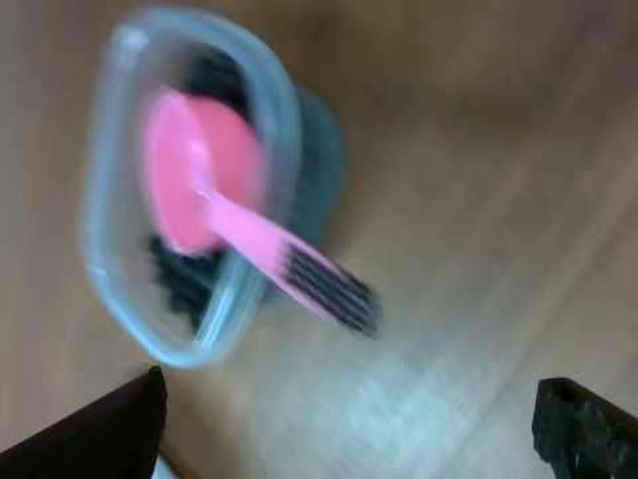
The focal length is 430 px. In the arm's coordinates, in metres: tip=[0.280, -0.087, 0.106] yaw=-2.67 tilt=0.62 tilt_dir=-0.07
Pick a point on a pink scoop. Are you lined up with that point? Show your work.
Pink scoop: pixel (200, 140)
Going straight down, the gripper lands at: (496, 289)
Error right in the picture ≈ -0.109 m
Error up in the picture ≈ 0.066 m
Picture right, in the arm's axes = (cos(yaw), sin(yaw)) = (cos(-2.67), sin(-2.67)) = (-0.891, -0.454)
Picture up, in the arm's axes = (-sin(yaw), cos(yaw)) = (0.454, -0.891)
Move = error right * picture right + error up * picture up = -0.109 * (-0.891, -0.454) + 0.066 * (0.454, -0.891) = (0.127, -0.009) m
Target = tip + move = (0.280, -0.087) + (0.127, -0.009) = (0.407, -0.096) m
Length of the move = sqrt(0.127^2 + (-0.009)^2) = 0.127 m
Lined up (within 0.02 m)? 0.127 >= 0.02, so no
